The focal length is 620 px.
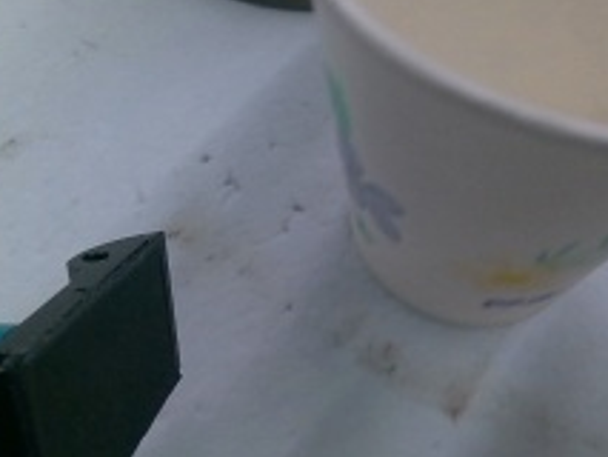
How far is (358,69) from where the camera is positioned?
65 mm

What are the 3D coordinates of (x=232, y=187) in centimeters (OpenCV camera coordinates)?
(-1.6, -0.9, 14.6)

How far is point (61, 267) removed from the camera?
139 mm

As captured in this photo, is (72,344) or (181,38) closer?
(72,344)

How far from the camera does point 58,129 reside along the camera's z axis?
0.15 m

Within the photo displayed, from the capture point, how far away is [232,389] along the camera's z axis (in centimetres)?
12.4

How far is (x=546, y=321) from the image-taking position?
12.6 centimetres

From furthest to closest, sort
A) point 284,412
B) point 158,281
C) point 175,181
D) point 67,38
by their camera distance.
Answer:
point 67,38, point 175,181, point 284,412, point 158,281

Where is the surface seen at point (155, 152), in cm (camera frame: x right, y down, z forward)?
(-3.4, -1.7, 15.1)

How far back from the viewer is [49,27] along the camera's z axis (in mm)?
170

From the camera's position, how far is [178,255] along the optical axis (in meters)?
0.14

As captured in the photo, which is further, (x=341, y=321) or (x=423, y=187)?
(x=341, y=321)

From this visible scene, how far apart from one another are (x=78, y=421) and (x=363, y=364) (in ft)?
0.21

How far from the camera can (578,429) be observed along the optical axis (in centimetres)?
11.6

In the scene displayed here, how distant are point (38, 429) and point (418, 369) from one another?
0.08 metres

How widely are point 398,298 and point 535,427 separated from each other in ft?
0.12

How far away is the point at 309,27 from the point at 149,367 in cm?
10.7

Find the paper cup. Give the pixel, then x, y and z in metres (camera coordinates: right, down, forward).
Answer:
[572,129], at (0.023, -0.009, 0.052)
